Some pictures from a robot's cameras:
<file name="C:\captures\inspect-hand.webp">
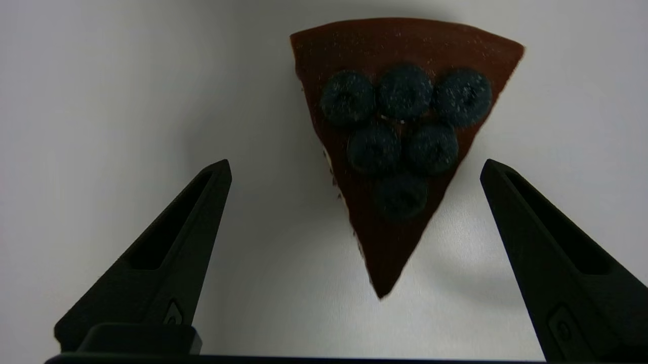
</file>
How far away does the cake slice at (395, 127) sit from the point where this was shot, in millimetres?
103 mm
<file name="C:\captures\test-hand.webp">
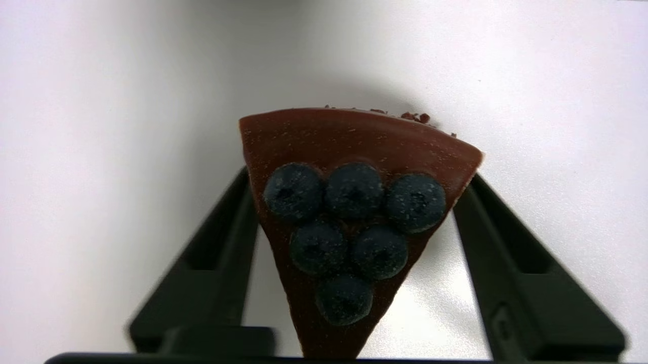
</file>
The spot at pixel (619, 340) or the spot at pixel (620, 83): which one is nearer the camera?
The spot at pixel (619, 340)
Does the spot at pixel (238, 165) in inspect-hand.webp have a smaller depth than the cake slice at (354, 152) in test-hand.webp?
No
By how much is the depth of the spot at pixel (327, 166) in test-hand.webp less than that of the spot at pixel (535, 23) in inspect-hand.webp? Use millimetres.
55 mm
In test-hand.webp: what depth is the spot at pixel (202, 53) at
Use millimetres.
144 mm
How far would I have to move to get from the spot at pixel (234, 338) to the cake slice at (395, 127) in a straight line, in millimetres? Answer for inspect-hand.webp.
138 mm
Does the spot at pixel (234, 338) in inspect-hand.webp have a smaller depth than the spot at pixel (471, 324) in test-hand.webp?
No
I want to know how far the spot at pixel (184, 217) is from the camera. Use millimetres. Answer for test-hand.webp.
148 mm
